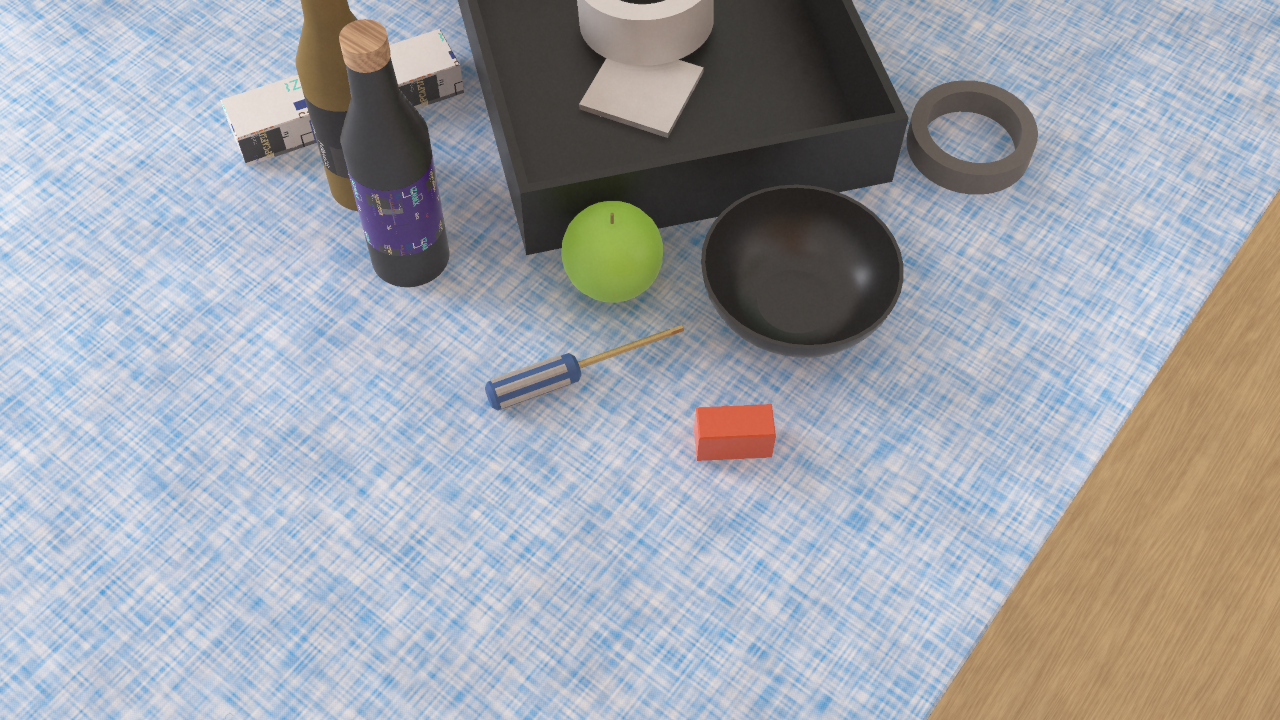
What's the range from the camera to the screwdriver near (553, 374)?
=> 98.3 cm
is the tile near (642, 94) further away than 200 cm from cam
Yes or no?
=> No
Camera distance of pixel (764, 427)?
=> 94.9 cm
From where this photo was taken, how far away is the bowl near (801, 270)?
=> 105.6 cm
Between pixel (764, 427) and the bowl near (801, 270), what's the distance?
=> 16.2 cm
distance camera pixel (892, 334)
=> 103.1 cm
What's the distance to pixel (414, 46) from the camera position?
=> 113.6 cm
